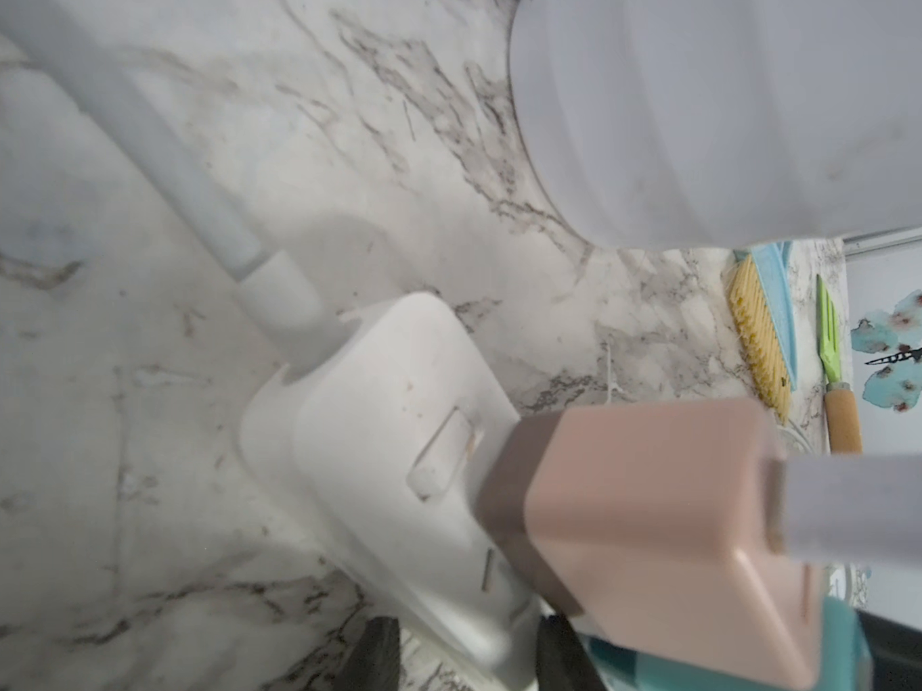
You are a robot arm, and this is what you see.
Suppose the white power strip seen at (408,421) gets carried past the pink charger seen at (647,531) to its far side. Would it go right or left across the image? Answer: Right.
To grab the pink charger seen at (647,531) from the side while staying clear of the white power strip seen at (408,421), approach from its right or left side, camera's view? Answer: Right.
